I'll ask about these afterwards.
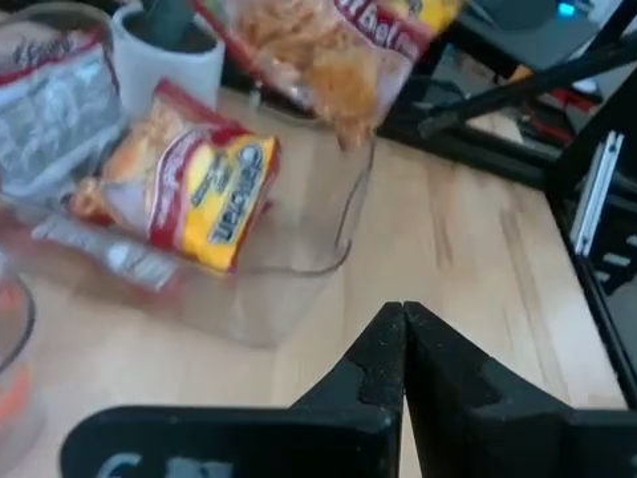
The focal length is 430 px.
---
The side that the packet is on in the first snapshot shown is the left.
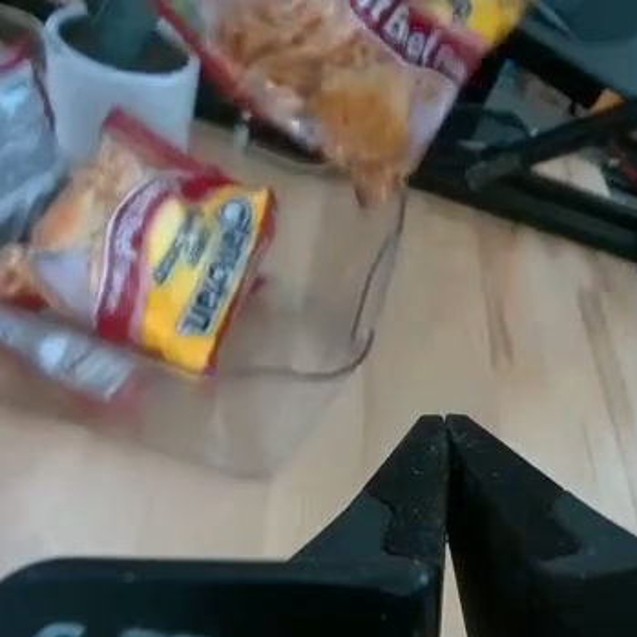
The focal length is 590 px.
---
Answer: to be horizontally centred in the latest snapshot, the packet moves right.
